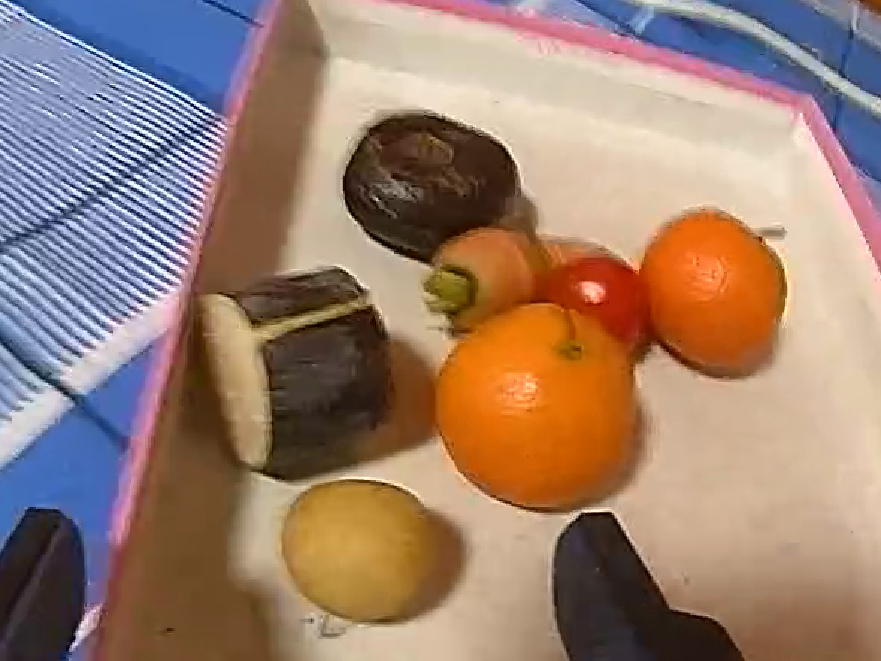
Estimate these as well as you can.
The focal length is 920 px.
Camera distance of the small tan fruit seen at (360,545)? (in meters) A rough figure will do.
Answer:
0.15
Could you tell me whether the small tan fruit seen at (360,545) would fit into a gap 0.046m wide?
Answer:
Yes.
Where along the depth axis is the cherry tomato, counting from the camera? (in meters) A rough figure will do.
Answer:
0.21
